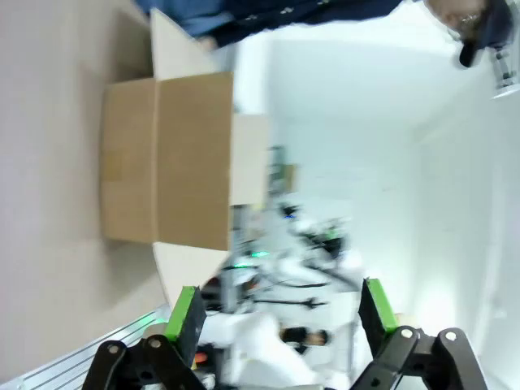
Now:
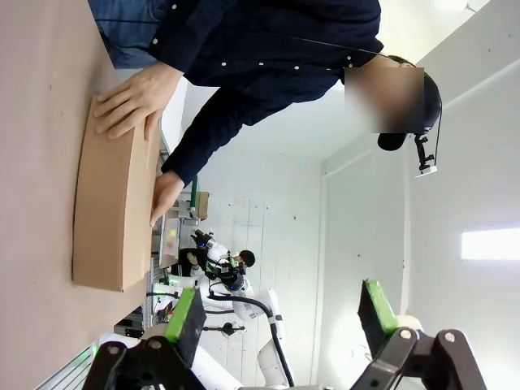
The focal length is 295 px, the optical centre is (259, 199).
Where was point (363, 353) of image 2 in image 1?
hidden
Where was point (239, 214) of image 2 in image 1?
[329, 185]
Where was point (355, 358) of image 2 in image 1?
hidden
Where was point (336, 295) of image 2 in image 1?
[427, 272]
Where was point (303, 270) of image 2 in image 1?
[394, 244]
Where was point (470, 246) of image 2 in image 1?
out of view
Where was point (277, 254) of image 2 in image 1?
[368, 227]
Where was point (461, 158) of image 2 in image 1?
out of view
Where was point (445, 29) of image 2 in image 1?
out of view
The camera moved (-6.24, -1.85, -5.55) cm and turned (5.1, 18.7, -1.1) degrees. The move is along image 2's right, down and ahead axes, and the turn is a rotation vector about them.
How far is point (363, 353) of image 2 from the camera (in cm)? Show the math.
Same point in image 1: hidden, so can't triangulate
Depth by eye ≈ 235.6 cm
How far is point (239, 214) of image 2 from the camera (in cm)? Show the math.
Same point in image 1: (329, 185)
Lens distortion: small
Corrected for the turn = (329, 185) rotated by (-5.1, -18.7, 1.1) degrees = (231, 212)
Shift in x = 231 - 239 = -8 px, too small to triangulate
Depth by eye ≈ 330.3 cm
